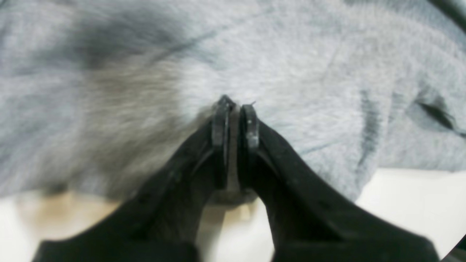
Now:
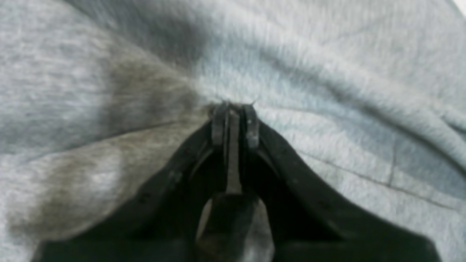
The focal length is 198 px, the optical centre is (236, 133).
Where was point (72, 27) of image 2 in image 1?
out of view
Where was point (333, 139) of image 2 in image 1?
out of view
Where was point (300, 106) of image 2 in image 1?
out of view
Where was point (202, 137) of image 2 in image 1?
on the gripper
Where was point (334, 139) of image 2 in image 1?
out of view
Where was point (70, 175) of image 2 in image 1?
out of view
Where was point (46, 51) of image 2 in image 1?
out of view
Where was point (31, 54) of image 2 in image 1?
out of view
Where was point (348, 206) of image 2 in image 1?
on the gripper
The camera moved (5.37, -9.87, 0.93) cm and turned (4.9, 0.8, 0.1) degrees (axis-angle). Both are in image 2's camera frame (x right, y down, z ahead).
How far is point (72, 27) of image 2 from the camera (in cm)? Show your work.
Same point in image 1: out of view, so can't triangulate
Depth by eye ≈ 10.2 cm
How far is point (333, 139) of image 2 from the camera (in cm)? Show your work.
Same point in image 1: out of view, so can't triangulate
Depth by eye ≈ 13.3 cm
